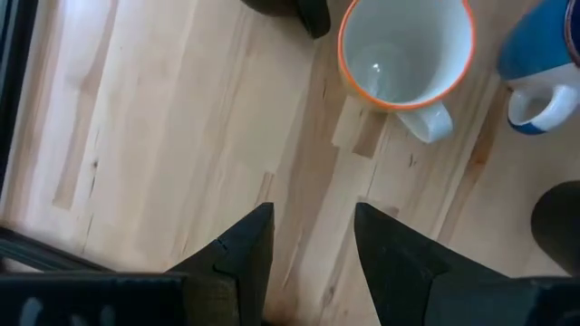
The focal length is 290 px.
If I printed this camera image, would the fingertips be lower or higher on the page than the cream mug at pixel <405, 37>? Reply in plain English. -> In the camera image, the fingertips appear lower than the cream mug at pixel <405, 37>.
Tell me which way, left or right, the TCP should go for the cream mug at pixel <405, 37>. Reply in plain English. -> Relative to the gripper, the cream mug at pixel <405, 37> is on the right.
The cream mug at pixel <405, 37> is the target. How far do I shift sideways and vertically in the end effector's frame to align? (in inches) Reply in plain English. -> Aligning the claw with the cream mug at pixel <405, 37> in gripper coordinates takes 3.4 inches right and 2.9 inches up.
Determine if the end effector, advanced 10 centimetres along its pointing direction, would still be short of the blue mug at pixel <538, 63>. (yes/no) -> yes
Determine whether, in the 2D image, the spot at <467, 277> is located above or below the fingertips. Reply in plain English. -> In the 2D image, the spot at <467, 277> is below the fingertips.
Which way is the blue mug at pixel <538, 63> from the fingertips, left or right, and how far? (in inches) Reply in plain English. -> The horizontal offset in the image from the tool tip to the blue mug at pixel <538, 63> is 6.5 inches right.
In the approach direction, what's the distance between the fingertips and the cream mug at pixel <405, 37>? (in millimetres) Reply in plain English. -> For the fingertips to be even with the cream mug at pixel <405, 37>, the arm must advance 179 millimetres.
